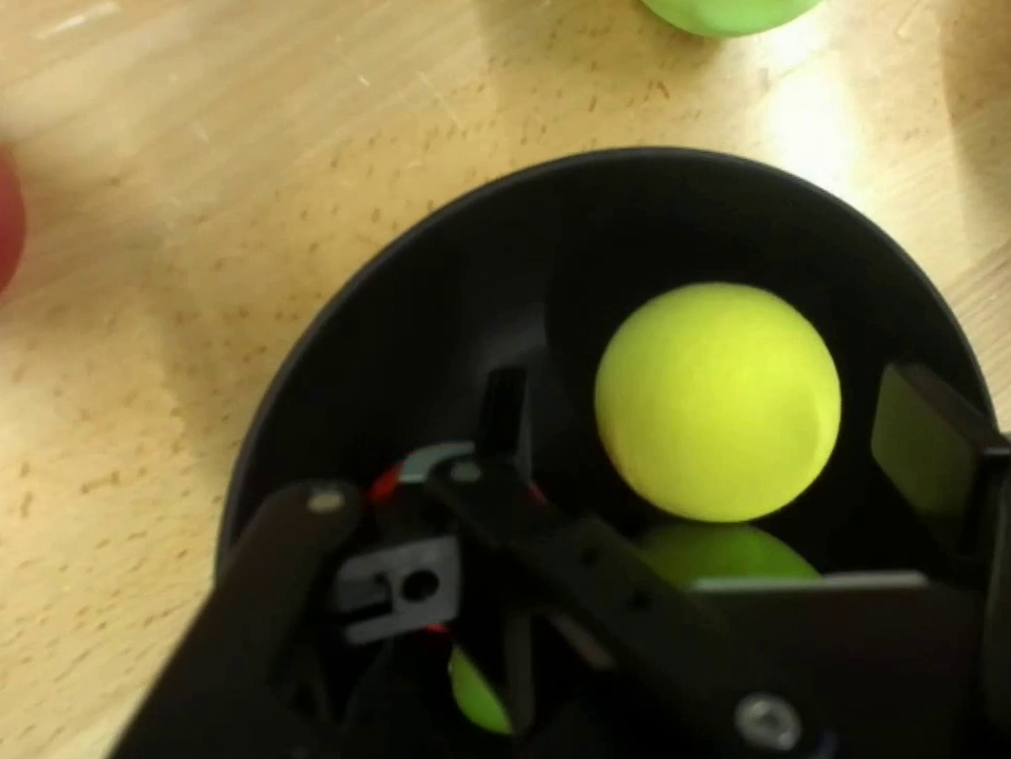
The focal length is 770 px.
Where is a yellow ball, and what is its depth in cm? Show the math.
Position in the image: (717, 401)
Opposite edges: (594, 402), (840, 402)
Span in pixels = 840 - 594 = 246 px
True span ≈ 5.8 cm
Depth = focal length · true span / span in pixels = 770 · 5.8 / 246 = 18.2 cm
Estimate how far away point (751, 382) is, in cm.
17.2
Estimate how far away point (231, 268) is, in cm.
18.6
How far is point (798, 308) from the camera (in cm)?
19.5
